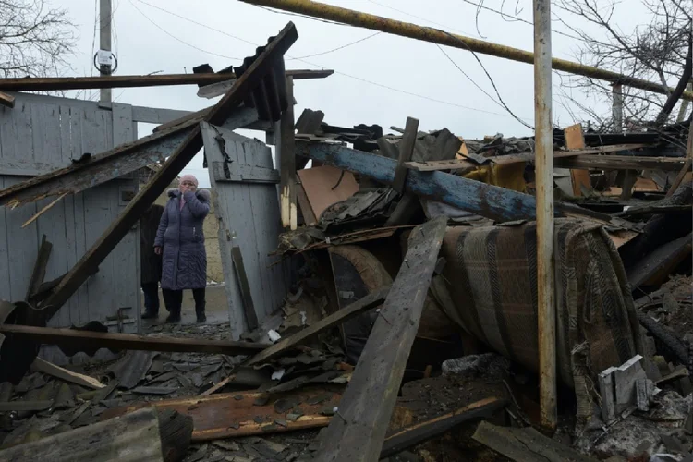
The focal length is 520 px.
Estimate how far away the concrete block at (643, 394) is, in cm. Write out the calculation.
Endpoints: (644, 377), (644, 411)
Physical size ≈ 16.2 cm
Size in the image = 411 - 377 = 34 px
Distance = focal length · physical size / size in the image = 520 · 16.2 / 34 = 247.8 cm
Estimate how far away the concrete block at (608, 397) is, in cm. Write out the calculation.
Endpoints: (607, 368), (606, 422)
Physical size ≈ 24.9 cm
Size in the image = √((607 - 606)² + (422 - 368)²) = 54 px
Distance = focal length · physical size / size in the image = 520 · 24.9 / 54 = 239.8 cm
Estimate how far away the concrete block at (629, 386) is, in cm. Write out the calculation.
Endpoints: (634, 356), (636, 404)
Physical size ≈ 22.7 cm
Size in the image = √((636 - 634)² + (404 - 356)²) = 48 px
Distance = focal length · physical size / size in the image = 520 · 22.7 / 48 = 245.9 cm
